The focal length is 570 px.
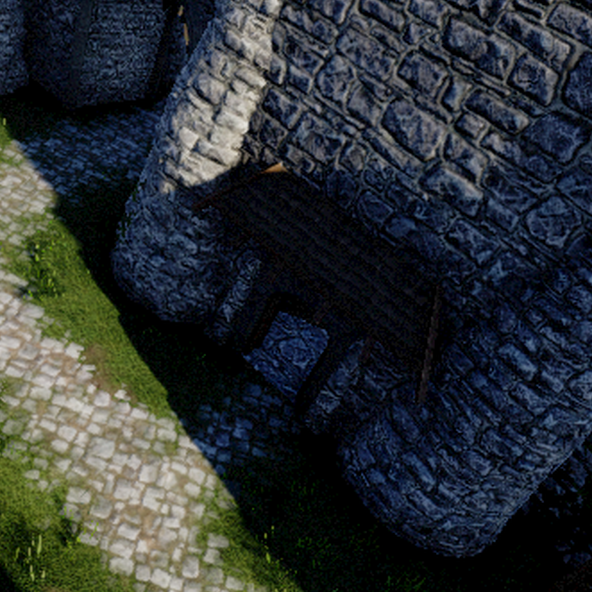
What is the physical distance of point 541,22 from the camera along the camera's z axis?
8.50 metres

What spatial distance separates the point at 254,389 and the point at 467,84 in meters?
8.67

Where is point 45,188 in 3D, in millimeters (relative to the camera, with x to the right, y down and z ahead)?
(-7480, -3268, 16745)

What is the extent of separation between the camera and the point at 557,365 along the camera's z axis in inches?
391

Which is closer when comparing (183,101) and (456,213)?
(456,213)

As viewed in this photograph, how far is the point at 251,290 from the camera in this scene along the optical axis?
14051 mm

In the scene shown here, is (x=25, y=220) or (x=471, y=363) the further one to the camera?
(x=25, y=220)

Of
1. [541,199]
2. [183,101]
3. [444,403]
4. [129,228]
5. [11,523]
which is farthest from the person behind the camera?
[129,228]

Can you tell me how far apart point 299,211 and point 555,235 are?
16.0 ft

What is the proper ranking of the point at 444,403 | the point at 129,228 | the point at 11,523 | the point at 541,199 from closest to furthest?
the point at 541,199 → the point at 11,523 → the point at 444,403 → the point at 129,228

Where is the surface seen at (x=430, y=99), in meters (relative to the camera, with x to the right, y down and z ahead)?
(2.37, -3.51, 9.87)

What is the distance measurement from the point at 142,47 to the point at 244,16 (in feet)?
39.1

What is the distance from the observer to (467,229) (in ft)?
34.2

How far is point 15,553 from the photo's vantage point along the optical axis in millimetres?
9801

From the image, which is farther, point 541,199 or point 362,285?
point 362,285

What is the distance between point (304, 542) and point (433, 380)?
404 centimetres

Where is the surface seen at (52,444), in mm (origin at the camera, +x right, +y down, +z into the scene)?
(-4786, 2857, 11461)

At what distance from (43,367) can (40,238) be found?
170 inches

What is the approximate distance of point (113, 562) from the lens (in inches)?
410

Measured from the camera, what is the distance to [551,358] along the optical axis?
9.93m

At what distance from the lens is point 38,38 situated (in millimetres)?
19907

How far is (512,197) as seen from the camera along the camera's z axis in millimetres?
9757

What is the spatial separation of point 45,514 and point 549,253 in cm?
998
